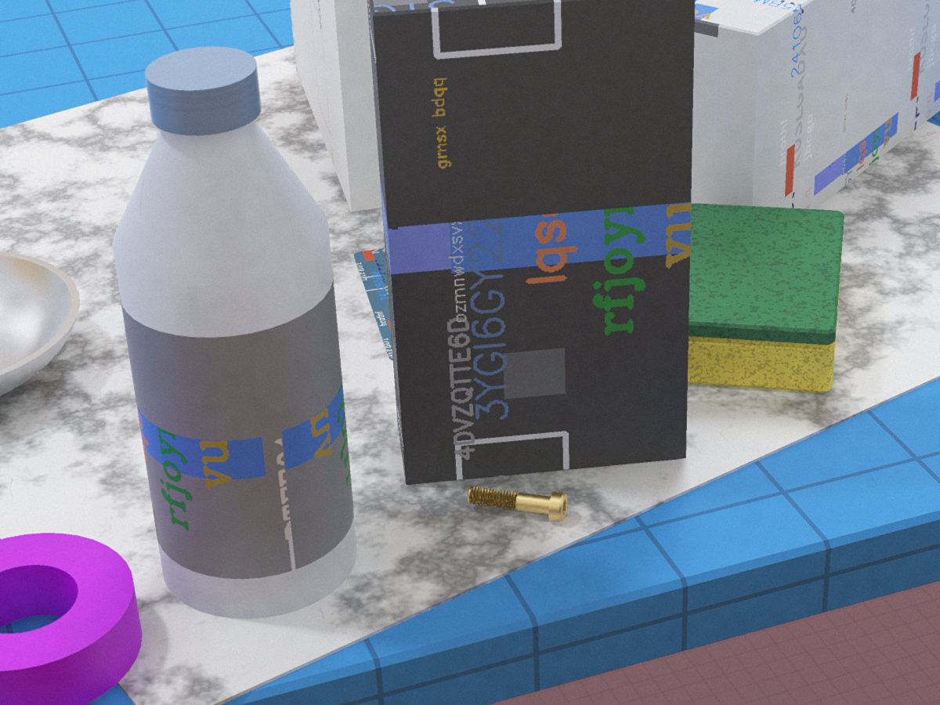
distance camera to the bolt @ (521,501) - 24.2 in
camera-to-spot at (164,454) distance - 22.0 in
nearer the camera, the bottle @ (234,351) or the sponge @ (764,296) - The bottle
